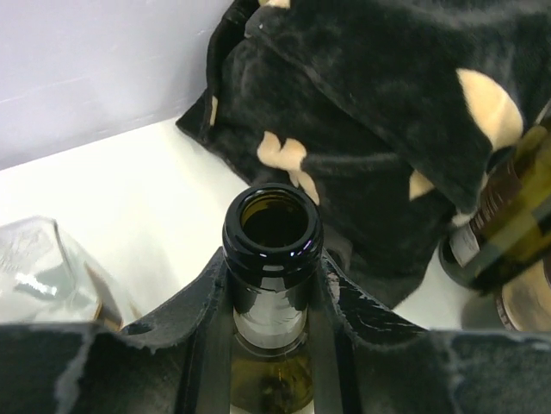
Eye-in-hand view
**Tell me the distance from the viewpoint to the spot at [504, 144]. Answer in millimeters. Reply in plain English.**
The depth of the spot at [504, 144] is 280 mm.

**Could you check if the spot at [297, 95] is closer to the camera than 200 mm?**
no

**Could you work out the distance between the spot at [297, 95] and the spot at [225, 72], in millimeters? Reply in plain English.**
The spot at [297, 95] and the spot at [225, 72] are 132 mm apart.

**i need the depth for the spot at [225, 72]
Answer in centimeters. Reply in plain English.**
The spot at [225, 72] is at a depth of 44.3 cm.

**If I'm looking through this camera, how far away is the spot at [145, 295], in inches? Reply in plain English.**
The distance from the camera to the spot at [145, 295] is 15.4 in.

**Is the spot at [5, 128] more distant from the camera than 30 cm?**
yes

